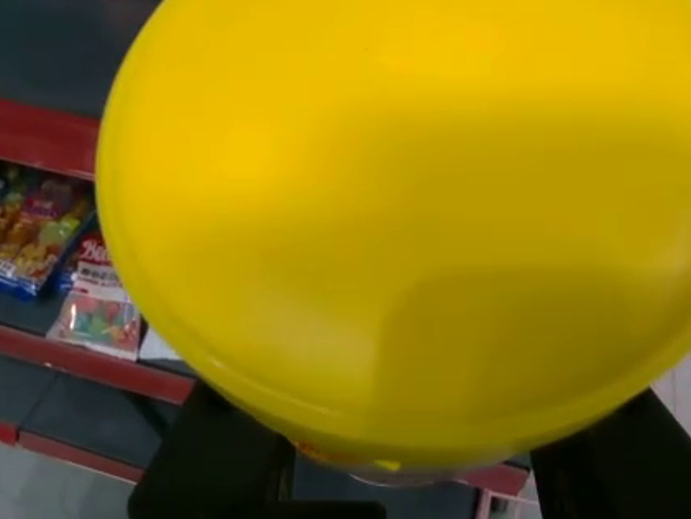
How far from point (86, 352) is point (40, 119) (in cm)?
43.0

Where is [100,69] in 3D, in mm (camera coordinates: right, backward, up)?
(-173, -390, 133)

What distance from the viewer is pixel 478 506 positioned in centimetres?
95.2

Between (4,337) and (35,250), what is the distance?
12.3 centimetres

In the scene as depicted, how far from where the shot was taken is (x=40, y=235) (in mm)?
777

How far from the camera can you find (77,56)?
0.400 m

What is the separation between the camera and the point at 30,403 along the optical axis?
107.5 cm

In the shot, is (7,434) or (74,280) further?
(7,434)

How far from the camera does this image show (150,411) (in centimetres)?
106.3

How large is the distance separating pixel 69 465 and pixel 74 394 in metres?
0.136

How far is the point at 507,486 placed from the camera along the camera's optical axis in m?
0.642

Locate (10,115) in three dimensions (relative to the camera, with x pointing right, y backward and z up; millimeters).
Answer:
(-224, -369, 96)

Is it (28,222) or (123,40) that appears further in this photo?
(28,222)

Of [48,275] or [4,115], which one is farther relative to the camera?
[48,275]

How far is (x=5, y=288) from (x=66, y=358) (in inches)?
5.24

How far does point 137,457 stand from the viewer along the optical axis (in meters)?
1.020

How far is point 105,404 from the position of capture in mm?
1069
